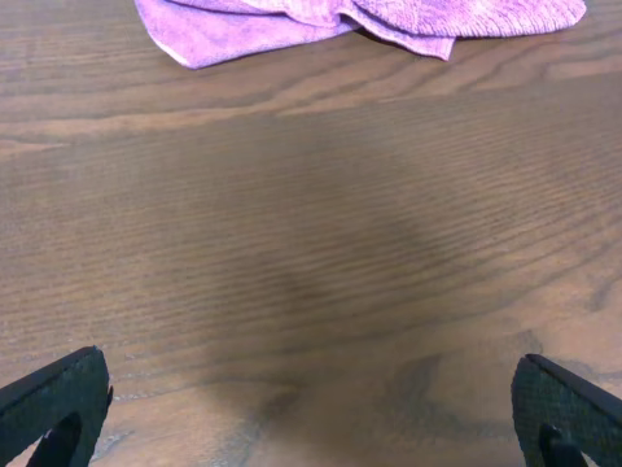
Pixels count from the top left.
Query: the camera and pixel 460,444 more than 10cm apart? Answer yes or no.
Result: Yes.
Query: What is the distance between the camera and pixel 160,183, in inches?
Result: 10.1
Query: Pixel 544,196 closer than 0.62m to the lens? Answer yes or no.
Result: Yes.
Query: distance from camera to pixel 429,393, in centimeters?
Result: 21.1
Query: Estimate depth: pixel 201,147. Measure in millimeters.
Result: 273
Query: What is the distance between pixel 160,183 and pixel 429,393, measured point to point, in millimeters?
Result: 194
